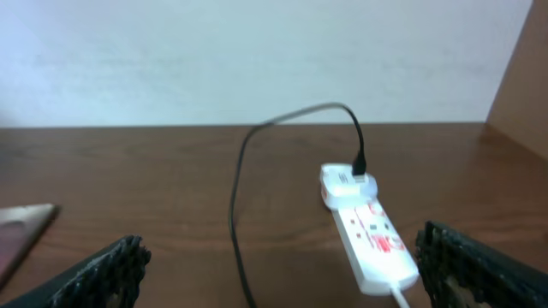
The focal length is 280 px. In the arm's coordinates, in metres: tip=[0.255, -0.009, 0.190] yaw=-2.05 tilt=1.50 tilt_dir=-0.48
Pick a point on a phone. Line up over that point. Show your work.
Phone: at (26, 221)
Spot straight below the gripper: below the image
Gap right in the image ~ -0.317 m
Gap up in the image ~ 0.199 m
Image right, in the arm's axes = (cos(yaw), sin(yaw)) = (cos(-2.05), sin(-2.05)) = (-0.461, -0.887)
Image up, in the arm's axes = (-sin(yaw), cos(yaw)) = (0.887, -0.461)
Move = gap right * image right + gap up * image up = -0.317 * (-0.461, -0.887) + 0.199 * (0.887, -0.461) = (0.323, 0.189) m
New position = tip + move = (0.255, -0.009) + (0.323, 0.189) = (0.578, 0.180) m
Distance to move = sqrt(0.323**2 + 0.189**2) = 0.374 m
Lined up to begin with (within 0.02 m)? 0.374 >= 0.02, so no
